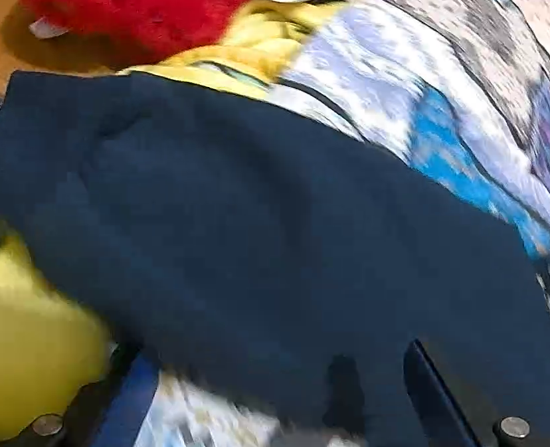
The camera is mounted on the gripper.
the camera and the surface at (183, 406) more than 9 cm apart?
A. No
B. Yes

B.

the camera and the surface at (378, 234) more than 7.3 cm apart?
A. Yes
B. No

A.

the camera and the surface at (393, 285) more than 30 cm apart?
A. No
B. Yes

A.

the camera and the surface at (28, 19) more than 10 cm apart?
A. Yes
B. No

A.

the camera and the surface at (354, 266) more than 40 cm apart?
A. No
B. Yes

A.

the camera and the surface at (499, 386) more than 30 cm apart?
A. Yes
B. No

B.

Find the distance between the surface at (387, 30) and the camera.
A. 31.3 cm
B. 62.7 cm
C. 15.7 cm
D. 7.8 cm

A.

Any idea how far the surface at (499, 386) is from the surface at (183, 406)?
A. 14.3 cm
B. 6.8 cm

A.

